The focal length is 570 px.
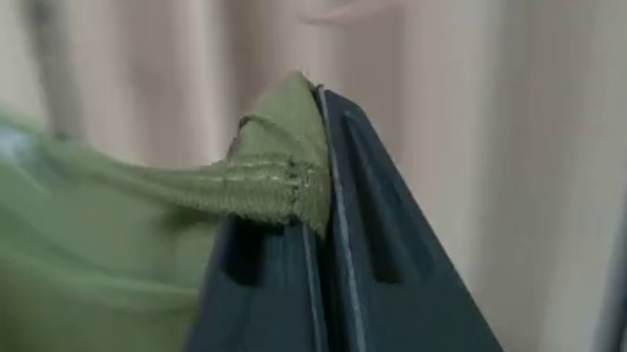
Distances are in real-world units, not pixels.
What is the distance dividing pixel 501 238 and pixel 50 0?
746mm

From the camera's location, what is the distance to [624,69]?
597mm

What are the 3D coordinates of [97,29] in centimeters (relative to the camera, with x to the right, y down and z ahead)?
(-35.0, -23.9, 88.7)

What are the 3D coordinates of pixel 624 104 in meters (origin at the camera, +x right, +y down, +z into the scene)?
(0.322, -0.075, 0.616)

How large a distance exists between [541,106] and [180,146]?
0.508 metres

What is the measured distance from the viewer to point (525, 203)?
72.8 cm

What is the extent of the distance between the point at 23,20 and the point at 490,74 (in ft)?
2.267

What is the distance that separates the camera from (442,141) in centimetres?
72.7

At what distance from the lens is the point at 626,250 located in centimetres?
69.8

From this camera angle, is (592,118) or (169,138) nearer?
(592,118)

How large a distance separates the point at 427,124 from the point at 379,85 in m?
0.079

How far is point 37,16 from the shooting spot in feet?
2.782

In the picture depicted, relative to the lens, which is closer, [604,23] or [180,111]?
[604,23]

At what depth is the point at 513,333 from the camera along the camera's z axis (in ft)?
2.779

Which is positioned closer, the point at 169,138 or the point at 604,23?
the point at 604,23

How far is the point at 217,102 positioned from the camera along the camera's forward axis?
0.826 m

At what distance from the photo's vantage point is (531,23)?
0.612 metres

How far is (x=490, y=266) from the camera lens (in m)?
0.808

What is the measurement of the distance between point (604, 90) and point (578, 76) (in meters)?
0.030

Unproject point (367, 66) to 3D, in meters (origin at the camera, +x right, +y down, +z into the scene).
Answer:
(0.063, -0.132, 0.682)

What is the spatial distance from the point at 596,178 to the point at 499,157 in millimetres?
105
